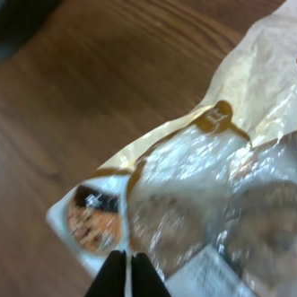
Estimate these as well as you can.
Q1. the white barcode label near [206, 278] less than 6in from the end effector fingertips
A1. yes

